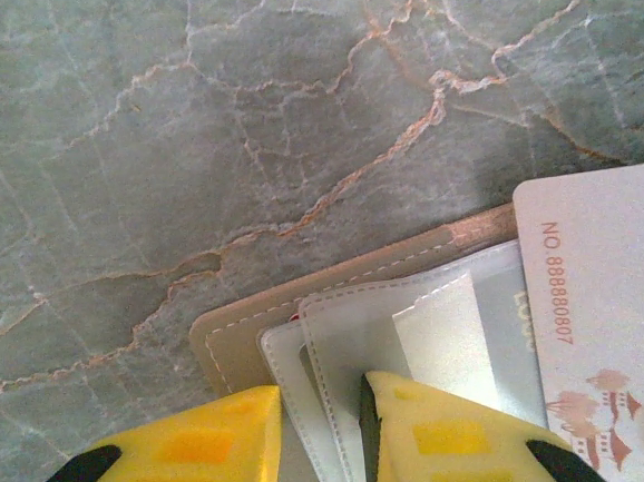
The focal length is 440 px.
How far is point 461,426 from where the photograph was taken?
0.070 metres

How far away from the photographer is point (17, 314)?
0.088 metres

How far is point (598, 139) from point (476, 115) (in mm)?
27

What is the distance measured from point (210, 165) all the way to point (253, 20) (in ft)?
0.088

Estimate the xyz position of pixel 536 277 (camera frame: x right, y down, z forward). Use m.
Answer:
(0.046, 0.008, 0.094)

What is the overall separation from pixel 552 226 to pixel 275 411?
0.067 m

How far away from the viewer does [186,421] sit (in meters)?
0.072

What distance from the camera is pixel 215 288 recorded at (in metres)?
0.091

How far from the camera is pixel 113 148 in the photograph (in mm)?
79

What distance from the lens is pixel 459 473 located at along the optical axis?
5.8cm

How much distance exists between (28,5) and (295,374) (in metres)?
0.085

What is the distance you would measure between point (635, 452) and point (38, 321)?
13.5cm

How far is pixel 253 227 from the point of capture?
87 mm

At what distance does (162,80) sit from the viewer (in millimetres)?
76

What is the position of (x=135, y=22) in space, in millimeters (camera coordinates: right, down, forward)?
(-32, -37, 73)

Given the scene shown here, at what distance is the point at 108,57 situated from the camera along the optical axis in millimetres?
74

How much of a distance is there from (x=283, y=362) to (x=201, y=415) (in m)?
0.026

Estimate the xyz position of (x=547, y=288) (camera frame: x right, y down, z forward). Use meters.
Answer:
(0.048, 0.010, 0.094)
